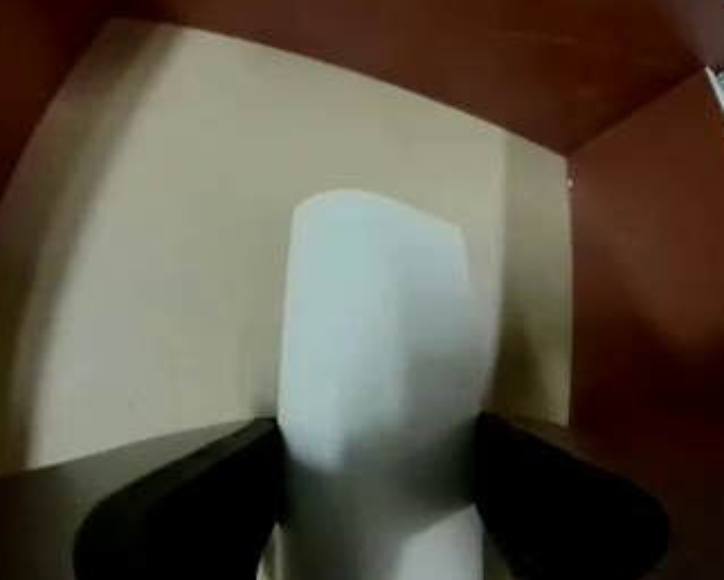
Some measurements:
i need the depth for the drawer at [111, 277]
around 0.110 m
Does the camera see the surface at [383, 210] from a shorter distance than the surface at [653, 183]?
yes
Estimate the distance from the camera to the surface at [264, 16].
around 0.118 m
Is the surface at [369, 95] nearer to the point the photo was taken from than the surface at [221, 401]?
no
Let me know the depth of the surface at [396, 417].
around 0.088 m
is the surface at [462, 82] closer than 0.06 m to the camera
no
